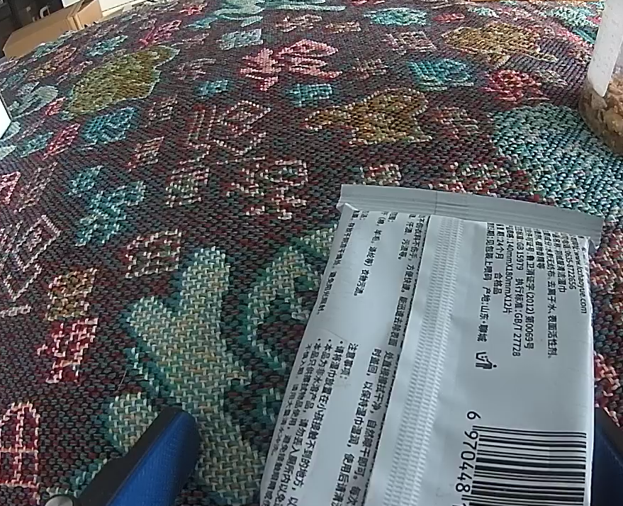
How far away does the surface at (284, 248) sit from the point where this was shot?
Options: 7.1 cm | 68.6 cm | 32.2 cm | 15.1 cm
15.1 cm
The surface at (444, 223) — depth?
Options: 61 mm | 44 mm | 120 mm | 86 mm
120 mm
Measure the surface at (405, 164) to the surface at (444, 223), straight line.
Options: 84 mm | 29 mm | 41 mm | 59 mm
59 mm
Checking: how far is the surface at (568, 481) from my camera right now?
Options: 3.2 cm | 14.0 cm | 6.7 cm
6.7 cm
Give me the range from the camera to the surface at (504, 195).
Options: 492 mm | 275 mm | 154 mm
154 mm
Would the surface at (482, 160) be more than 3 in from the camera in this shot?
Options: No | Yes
Yes
